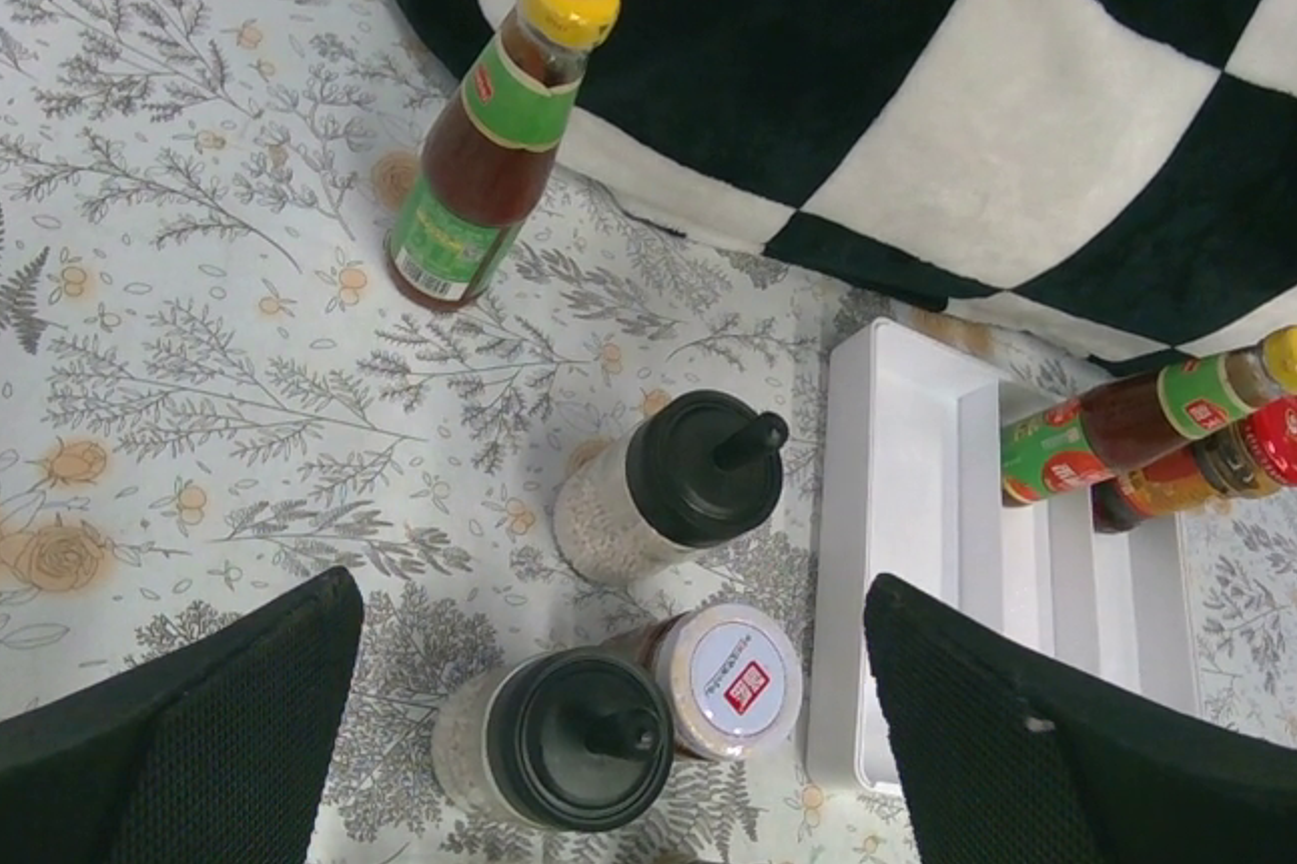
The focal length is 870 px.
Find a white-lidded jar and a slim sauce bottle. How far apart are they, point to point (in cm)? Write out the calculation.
White-lidded jar: at (720, 658), depth: about 33.6 cm
Slim sauce bottle: at (496, 135), depth: about 32.0 cm
Offset across the image: about 21.6 cm
Depth offset = 33.6 - 32.0 = 1.6 cm
Total distance = sqrt(offset across the image^2 + depth offset^2) = sqrt(21.6^2 + 1.6^2) = 21.7 cm
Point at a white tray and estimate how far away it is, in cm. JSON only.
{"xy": [1075, 588], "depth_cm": 55.8}
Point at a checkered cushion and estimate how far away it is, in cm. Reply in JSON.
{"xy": [1051, 157], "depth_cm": 43.1}
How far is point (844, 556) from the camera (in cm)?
46.9
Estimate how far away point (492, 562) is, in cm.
40.9
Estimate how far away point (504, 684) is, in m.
0.300
